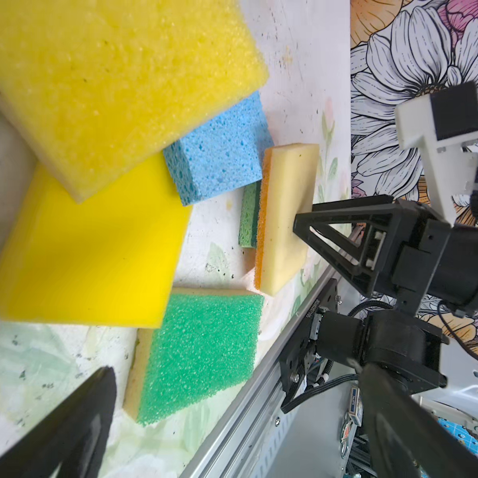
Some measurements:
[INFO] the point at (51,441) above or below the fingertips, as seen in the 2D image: below
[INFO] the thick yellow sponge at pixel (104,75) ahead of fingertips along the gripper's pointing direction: 45mm
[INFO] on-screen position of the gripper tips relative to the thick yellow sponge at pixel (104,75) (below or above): below
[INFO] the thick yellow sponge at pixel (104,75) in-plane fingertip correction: 48mm left, 91mm up
